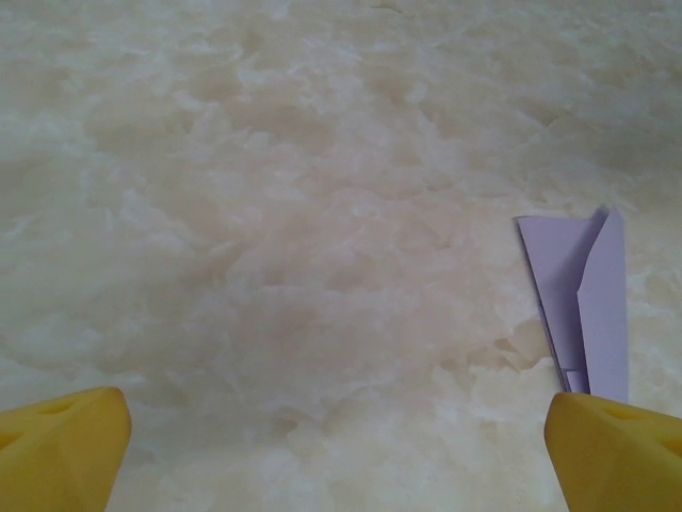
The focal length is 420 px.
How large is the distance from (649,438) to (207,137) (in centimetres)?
28.2

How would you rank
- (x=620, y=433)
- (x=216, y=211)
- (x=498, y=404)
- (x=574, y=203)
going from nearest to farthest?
(x=620, y=433) → (x=498, y=404) → (x=216, y=211) → (x=574, y=203)

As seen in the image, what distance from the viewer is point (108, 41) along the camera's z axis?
1.036ft

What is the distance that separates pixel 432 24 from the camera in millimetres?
370

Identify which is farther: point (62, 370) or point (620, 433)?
point (62, 370)

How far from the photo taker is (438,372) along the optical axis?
233mm

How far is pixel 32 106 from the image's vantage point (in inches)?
11.09

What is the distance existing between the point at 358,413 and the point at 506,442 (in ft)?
0.265

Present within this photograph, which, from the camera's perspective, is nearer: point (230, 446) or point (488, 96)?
point (230, 446)

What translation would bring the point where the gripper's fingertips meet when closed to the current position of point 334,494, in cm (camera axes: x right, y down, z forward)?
(-0.1, 7.9, 10.8)

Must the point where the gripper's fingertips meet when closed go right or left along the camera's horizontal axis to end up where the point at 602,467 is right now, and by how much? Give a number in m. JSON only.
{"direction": "right", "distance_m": 0.049}

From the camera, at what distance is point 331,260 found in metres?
0.257

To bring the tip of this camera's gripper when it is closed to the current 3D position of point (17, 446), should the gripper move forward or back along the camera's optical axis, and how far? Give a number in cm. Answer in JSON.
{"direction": "back", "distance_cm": 2.7}

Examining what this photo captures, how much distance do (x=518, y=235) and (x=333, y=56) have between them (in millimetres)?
201

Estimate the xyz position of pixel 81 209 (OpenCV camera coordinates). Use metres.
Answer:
(-0.153, -0.030, 0.252)

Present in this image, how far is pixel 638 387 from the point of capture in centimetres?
24.3

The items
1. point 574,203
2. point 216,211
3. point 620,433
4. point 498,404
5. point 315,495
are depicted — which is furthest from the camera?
point 574,203

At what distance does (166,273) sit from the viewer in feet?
0.789

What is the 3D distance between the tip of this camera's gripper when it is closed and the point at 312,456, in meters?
0.131

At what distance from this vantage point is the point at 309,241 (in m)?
0.260

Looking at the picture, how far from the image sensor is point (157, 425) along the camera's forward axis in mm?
206

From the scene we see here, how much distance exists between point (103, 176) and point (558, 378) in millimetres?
302

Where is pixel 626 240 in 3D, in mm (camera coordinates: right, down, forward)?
(204, -13, 289)

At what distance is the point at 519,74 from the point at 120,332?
36.0 centimetres

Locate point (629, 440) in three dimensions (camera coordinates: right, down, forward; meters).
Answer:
(0.050, 0.030, 0.070)

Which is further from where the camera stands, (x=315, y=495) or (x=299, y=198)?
(x=299, y=198)

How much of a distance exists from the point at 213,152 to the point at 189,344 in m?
0.131
